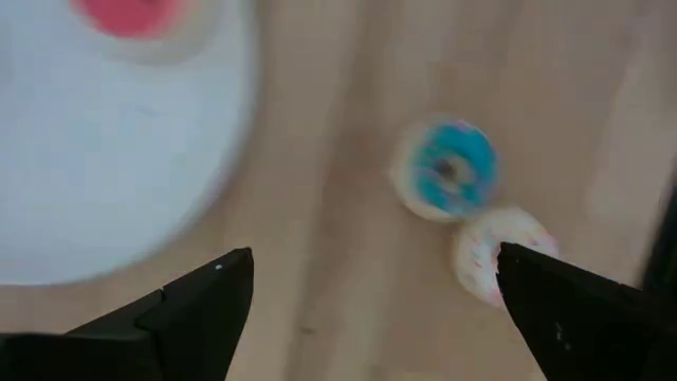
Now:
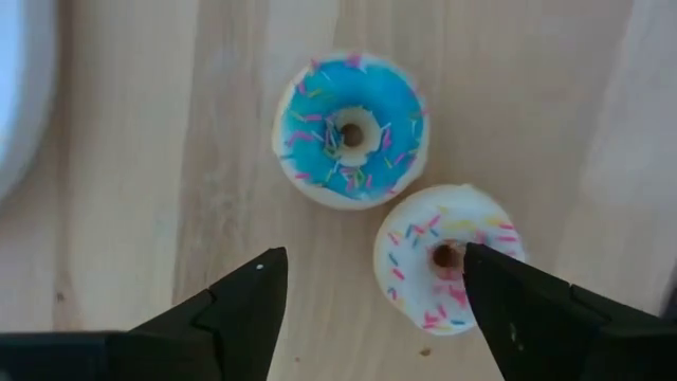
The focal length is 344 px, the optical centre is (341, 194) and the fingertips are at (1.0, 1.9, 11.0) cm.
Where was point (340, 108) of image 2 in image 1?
[446, 155]
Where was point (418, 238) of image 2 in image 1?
[490, 241]
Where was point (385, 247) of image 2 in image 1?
[468, 246]
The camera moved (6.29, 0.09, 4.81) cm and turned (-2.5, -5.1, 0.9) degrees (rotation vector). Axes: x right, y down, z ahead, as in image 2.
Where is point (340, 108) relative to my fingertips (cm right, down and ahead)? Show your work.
In image 1: (446, 155)
Lens distortion: small
With the camera's turn undone = (446, 155) rotated by (2.5, 5.1, -0.9) degrees = (480, 136)
Shift in x = 480 - 340 = 140 px
Pixels from centre = 480 - 341 = 139 px
Depth = (focal length * move right - pixels from centre * move ahead) / shift = (344 * 6.29 - 139 * 4.81) / 140 = (2163.76 - 668.59) / 140 = 1495.17 / 140 = 10.7 cm
Right of the camera = (x - centre x) * depth / focal length = (340 - 341) * 10.7 / 344 = 0.0 cm
Down from the camera = (y - centre y) * depth / focal length = (108 - 194) * 10.7 / 344 = -2.7 cm
Offset = (right, down, depth) - fingertips = (0.0, -2.7, 10.7) - (1.0, 1.9, 11.0) = (-1.0, -4.6, -0.3) cm
Between the fingers? no
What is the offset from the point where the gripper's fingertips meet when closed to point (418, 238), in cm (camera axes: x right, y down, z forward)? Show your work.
In image 1: (490, 241)
Lens distortion: small
With the camera's turn undone = (490, 241) rotated by (2.5, 5.1, -0.9) degrees = (528, 225)
Shift in x = 528 - 418 = 110 px
Pixels from centre = 528 - 341 = 187 px
Depth = (focal length * move right - pixels from centre * move ahead) / shift = (344 * 6.29 - 187 * 4.81) / 110 = (2163.76 - 899.47) / 110 = 1264.29 / 110 = 11.5 cm
Right of the camera = (x - centre x) * depth / focal length = (418 - 341) * 11.5 / 344 = 2.6 cm
Down from the camera = (y - centre y) * depth / focal length = (238 - 194) * 11.5 / 344 = 1.5 cm
Offset = (right, down, depth) - fingertips = (2.6, 1.5, 11.5) - (1.0, 1.9, 11.0) = (1.6, -0.4, 0.5) cm
Between the fingers? maybe
